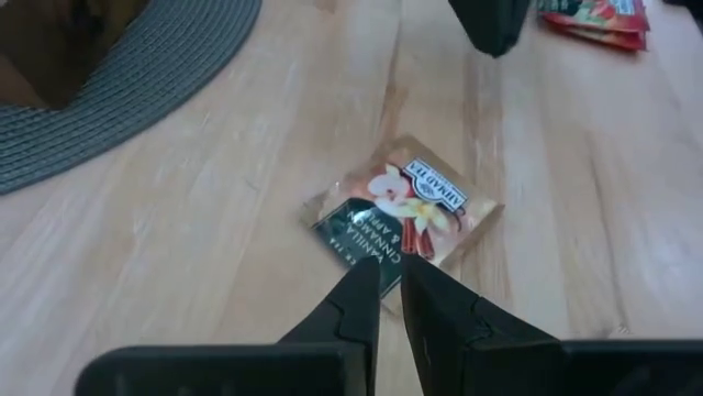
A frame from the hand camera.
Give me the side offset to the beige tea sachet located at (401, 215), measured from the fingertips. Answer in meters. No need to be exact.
Best guess: 0.01 meters to the right.

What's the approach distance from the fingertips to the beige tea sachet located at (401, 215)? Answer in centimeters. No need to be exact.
6 centimeters from the fingertips.

